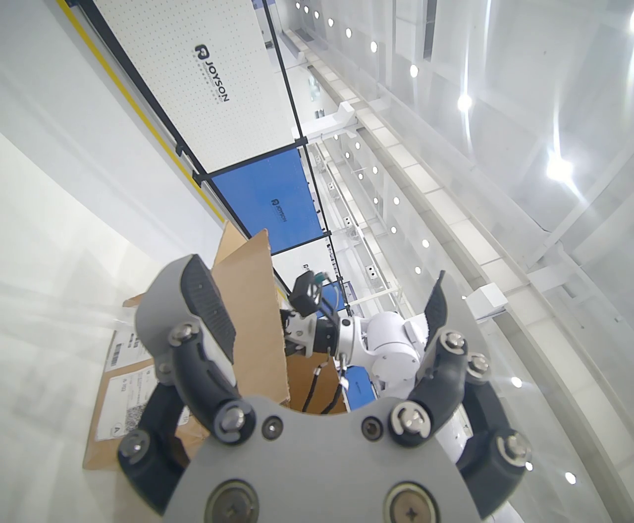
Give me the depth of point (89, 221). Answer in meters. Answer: Roughly 0.358 m.
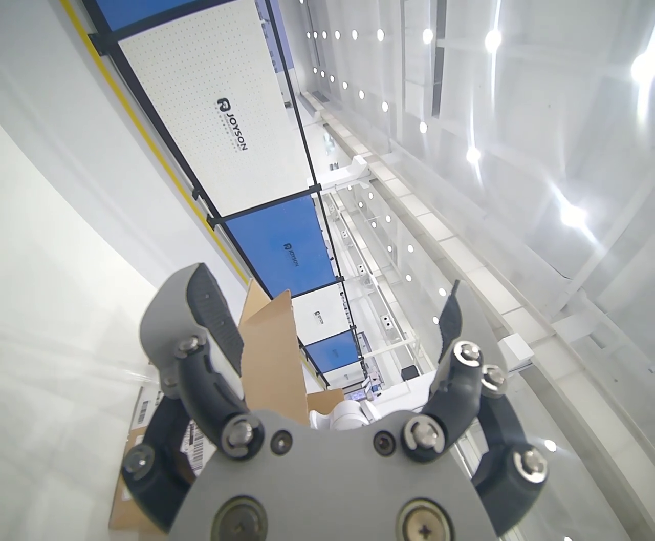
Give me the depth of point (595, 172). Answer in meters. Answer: Roughly 5.134 m.
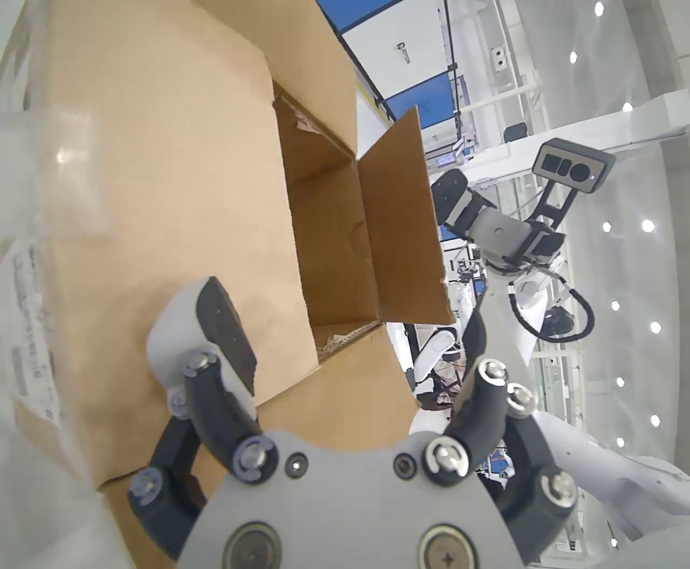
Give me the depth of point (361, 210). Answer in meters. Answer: Roughly 0.342 m.
